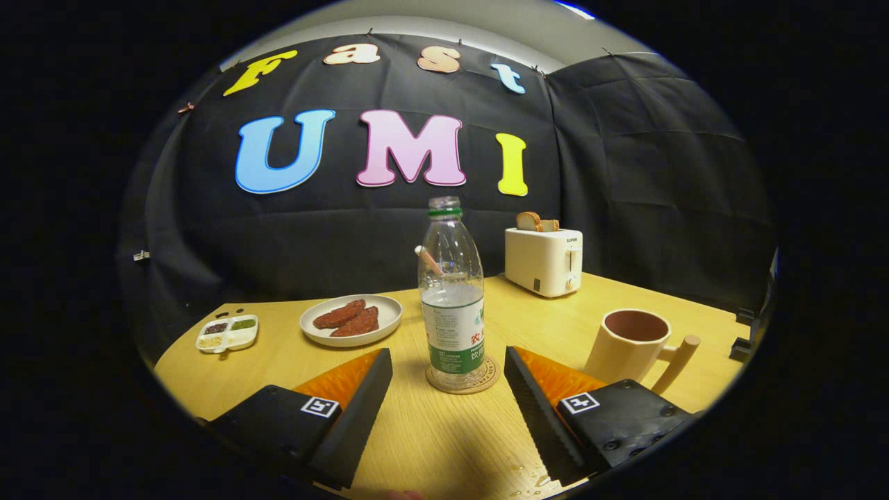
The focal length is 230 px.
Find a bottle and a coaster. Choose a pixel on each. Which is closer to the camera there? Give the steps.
Bottle: at (453, 298), depth ≈ 19.1 cm
Coaster: at (491, 377), depth ≈ 23.1 cm
Compare the depths: 19.1 < 23.1
Closer to the camera: bottle
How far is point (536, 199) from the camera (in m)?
0.873
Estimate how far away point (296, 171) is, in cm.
45.0
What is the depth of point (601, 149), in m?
0.783
